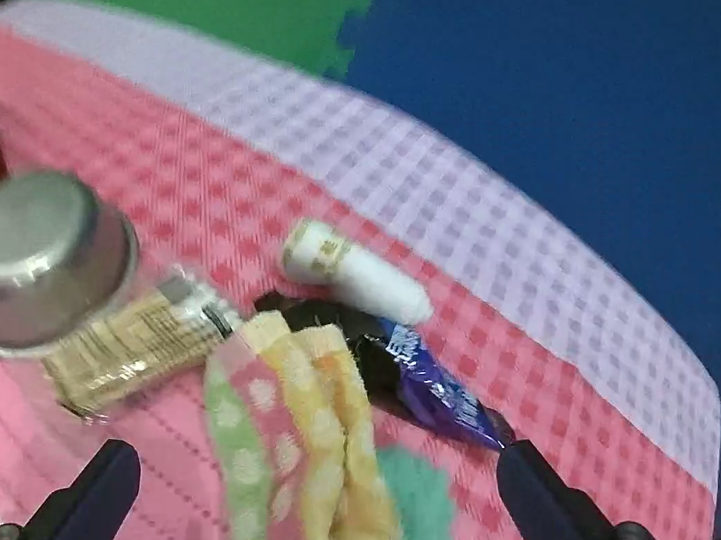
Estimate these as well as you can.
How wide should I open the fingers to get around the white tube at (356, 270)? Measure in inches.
1.2 in

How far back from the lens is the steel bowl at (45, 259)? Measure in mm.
179 mm

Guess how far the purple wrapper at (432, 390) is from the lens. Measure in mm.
207 mm

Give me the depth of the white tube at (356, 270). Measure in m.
0.208 m

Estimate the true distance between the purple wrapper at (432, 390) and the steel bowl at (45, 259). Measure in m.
0.204 m

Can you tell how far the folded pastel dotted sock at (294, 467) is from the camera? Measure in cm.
15.7 cm

